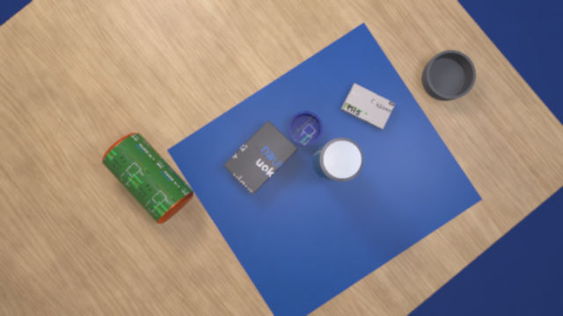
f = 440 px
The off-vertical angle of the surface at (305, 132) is 90°.
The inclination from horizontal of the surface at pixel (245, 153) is 0°.
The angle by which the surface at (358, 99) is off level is 0°.
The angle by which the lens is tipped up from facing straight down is 2°.
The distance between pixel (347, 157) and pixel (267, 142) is 14.6 centimetres.
